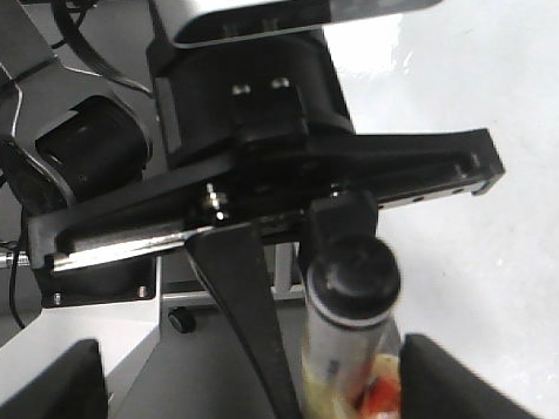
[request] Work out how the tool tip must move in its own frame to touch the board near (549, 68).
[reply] Right 184 mm, up 32 mm, forward 270 mm
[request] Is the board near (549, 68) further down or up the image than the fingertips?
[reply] Up
